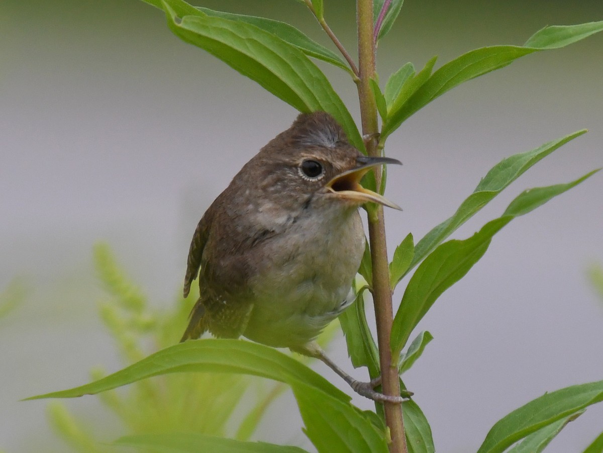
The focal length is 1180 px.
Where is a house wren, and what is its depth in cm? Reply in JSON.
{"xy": [284, 242], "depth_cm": 30.4}
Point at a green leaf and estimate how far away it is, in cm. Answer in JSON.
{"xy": [209, 362], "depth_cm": 23.0}
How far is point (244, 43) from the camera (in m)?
0.240
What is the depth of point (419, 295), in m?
0.244
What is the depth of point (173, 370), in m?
0.227
